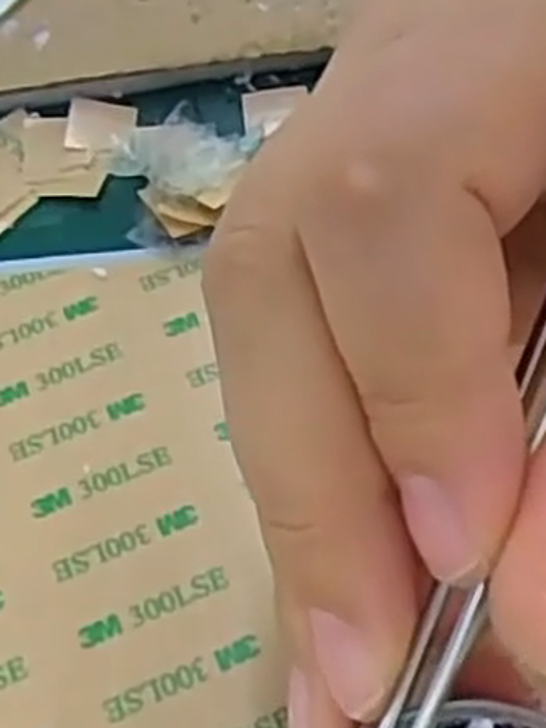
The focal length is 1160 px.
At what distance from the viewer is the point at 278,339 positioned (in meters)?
0.12

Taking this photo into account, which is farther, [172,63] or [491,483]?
[172,63]

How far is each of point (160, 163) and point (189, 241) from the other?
1.8cm

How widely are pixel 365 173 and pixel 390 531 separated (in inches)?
1.54

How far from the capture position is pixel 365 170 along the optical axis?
11.0 cm

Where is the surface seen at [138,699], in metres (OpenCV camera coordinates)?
(-0.022, 0.054, 0.190)

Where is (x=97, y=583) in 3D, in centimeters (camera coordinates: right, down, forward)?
(-3.0, 3.8, 20.0)

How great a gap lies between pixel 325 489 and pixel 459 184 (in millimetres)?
36

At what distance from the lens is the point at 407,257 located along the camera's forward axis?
111 mm

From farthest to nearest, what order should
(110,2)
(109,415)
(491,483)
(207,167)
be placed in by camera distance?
(110,2), (207,167), (109,415), (491,483)

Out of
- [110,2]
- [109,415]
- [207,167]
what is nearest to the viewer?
[109,415]

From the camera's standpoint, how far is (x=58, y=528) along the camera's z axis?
0.21 metres

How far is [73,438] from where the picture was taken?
0.709ft

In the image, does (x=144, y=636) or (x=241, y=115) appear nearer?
(x=144, y=636)

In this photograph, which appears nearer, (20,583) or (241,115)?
(20,583)

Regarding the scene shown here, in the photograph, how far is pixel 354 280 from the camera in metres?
0.11

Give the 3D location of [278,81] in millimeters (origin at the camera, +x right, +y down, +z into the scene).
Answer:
(1, -66, 266)

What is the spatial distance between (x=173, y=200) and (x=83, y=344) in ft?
0.12

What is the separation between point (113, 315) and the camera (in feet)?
0.76

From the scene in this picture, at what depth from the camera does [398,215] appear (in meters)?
0.11

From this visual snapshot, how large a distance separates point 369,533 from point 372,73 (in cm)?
4.8

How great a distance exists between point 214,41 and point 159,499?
0.368 ft

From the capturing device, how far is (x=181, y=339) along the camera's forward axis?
0.743 ft
